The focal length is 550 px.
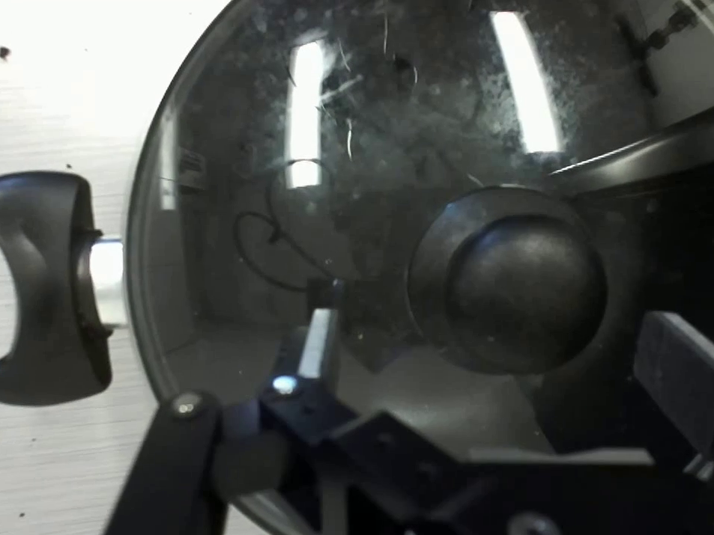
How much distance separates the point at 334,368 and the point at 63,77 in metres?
0.245

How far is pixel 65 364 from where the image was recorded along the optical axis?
0.655 ft

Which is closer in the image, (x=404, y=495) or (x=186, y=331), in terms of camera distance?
(x=404, y=495)

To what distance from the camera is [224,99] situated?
0.591ft

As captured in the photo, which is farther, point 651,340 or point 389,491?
point 651,340

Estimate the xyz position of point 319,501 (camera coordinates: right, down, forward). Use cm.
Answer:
(-0.7, 4.5, 10.5)

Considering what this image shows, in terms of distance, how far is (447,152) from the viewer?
0.178m

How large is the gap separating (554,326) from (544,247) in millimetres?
24

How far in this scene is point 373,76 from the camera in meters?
0.174

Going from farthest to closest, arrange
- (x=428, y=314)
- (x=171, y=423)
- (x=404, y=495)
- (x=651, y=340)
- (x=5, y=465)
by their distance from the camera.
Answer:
(x=5, y=465) → (x=428, y=314) → (x=651, y=340) → (x=171, y=423) → (x=404, y=495)

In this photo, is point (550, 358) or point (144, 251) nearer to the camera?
point (550, 358)

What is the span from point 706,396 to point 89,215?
0.674ft

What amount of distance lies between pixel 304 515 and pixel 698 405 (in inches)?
3.76

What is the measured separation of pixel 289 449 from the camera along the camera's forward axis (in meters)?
0.111

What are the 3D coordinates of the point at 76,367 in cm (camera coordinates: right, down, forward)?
(-10.0, 3.6, 20.1)

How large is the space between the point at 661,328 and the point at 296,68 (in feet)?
0.436

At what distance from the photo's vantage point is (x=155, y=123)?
0.594ft

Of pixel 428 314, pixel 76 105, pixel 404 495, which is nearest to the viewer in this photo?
pixel 404 495

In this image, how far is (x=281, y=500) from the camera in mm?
114

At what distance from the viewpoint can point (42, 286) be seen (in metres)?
0.192

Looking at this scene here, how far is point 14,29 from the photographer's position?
283mm

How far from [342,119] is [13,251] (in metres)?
0.119

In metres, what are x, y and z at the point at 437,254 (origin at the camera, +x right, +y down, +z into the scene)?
(0.025, -0.004, 0.170)
